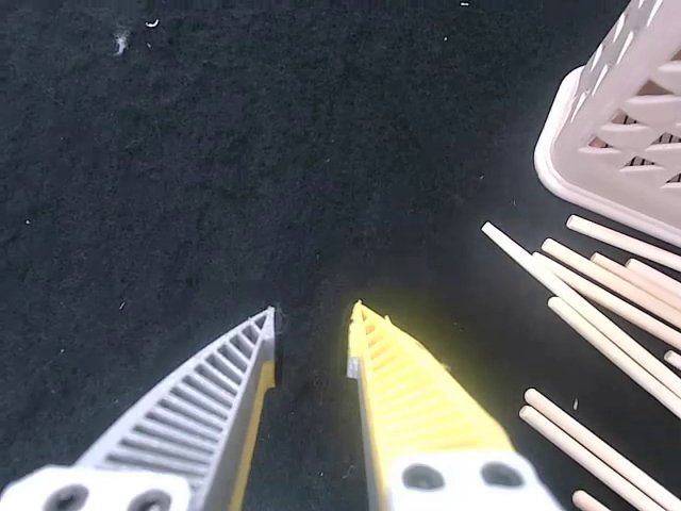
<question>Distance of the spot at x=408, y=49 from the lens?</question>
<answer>23.7 cm</answer>
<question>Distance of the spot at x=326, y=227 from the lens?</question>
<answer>20.3 cm</answer>
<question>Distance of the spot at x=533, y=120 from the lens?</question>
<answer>22.2 cm</answer>
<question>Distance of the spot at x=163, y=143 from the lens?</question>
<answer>21.6 cm</answer>
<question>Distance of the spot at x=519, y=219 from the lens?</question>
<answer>20.5 cm</answer>
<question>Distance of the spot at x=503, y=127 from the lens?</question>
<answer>22.1 cm</answer>
